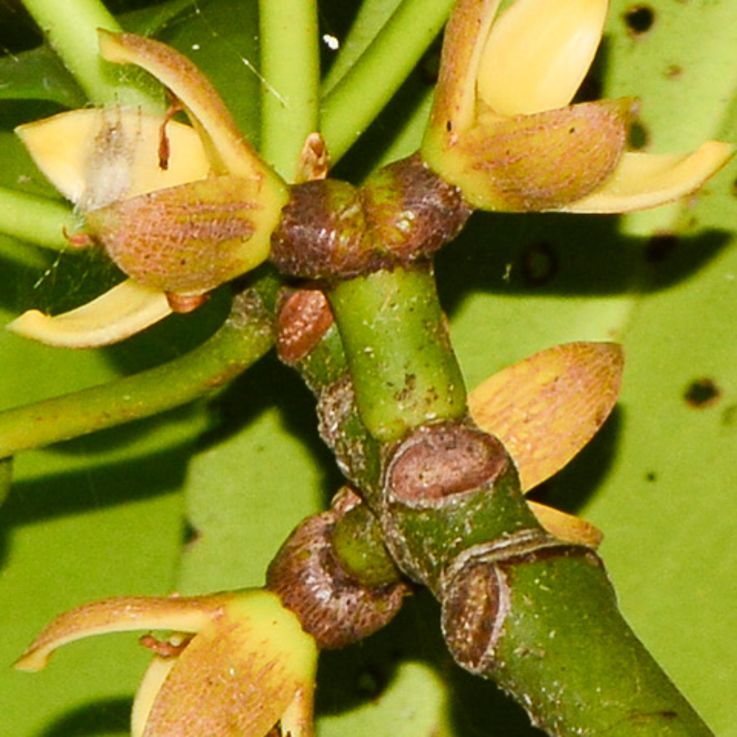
1. Planning a pinch grasp on the flower calyx near [157, 195]: how wide is it? Report lengths in cm. Number only.
1.1
